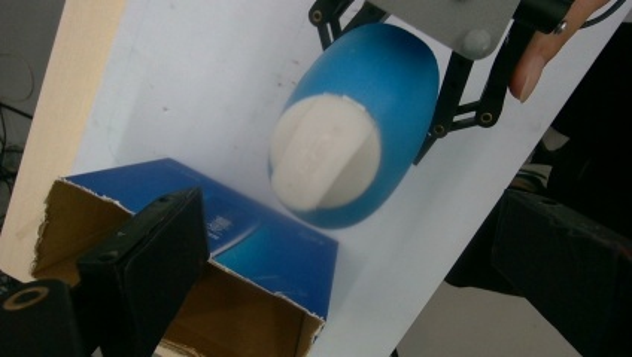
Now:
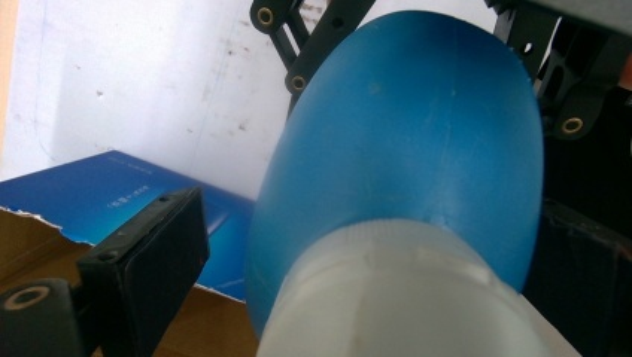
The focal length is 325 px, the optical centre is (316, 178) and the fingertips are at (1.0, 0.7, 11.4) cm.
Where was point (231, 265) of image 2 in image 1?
[262, 264]
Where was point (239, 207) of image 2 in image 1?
[270, 218]
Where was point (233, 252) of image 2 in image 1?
[264, 254]
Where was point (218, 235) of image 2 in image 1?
[251, 240]
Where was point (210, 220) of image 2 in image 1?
[247, 226]
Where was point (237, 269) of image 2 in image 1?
[268, 268]
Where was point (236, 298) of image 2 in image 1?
[269, 290]
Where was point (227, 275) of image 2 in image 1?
[260, 271]
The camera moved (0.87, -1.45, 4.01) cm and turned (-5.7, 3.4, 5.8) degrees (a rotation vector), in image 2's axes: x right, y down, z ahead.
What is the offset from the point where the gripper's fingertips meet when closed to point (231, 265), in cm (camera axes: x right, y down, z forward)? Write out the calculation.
In image 1: (262, 264)
Lens distortion: small
With the camera's turn undone = (262, 264) rotated by (5.7, -3.4, -5.8) degrees = (251, 237)
Disparity in y = 237 - 265 = -28 px
Pixels from centre = 237 - 178 = 59 px
Depth = (focal length * move down - pixels from centre * move ahead) / disparity = (325 * (-1.45) - 59 * 4.01) / (-28) = (-471.25 - 236.59) / (-28) = -707.84 / (-28) = 25.3 cm
Right of the camera = (x - centre x) * depth / focal length = (231 - 316) * 25.3 / 325 = -6.6 cm
Down from the camera = (y - centre y) * depth / focal length = (265 - 178) * 25.3 / 325 = 6.8 cm
From the fingertips = (right, down, depth) - fingertips = (-6.6, 6.8, 25.3) - (1.0, 0.7, 11.4) = (-7.6, 6.1, 13.9) cm
Would the fingertips close on that exact spot? no
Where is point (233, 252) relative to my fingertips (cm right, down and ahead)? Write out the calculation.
In image 1: (264, 254)
Lens distortion: small
With the camera's turn undone = (264, 254) rotated by (5.7, -3.4, -5.8) degrees = (252, 227)
Disparity in y = 227 - 252 = -25 px
Pixels from centre = 227 - 178 = 49 px
Depth = (focal length * move down - pixels from centre * move ahead) / disparity = (325 * (-1.45) - 49 * 4.01) / (-25) = (-471.25 - 196.49) / (-25) = -667.74 / (-25) = 26.7 cm
Right of the camera = (x - centre x) * depth / focal length = (233 - 316) * 26.7 / 325 = -6.8 cm
Down from the camera = (y - centre y) * depth / focal length = (252 - 178) * 26.7 / 325 = 6.1 cm
From the fingertips = (right, down, depth) - fingertips = (-6.8, 6.1, 26.7) - (1.0, 0.7, 11.4) = (-7.8, 5.4, 15.3) cm
Would the fingertips close on that exact spot? no
